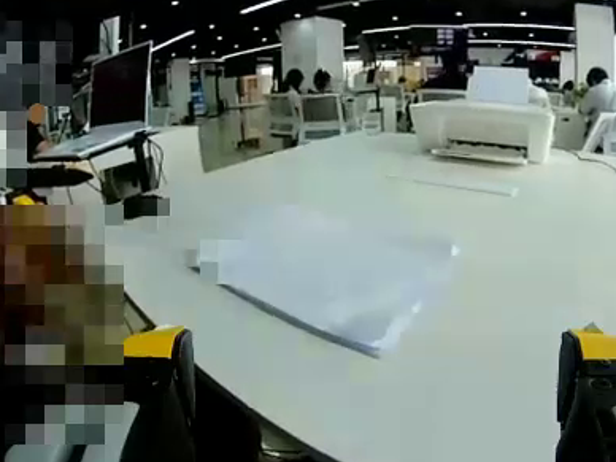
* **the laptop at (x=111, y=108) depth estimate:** 0.85 meters
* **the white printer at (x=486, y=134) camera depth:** 0.81 meters
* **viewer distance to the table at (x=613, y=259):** 0.29 meters
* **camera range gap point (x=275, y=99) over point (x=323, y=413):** 3.59 meters
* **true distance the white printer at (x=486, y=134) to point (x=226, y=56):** 5.44 meters
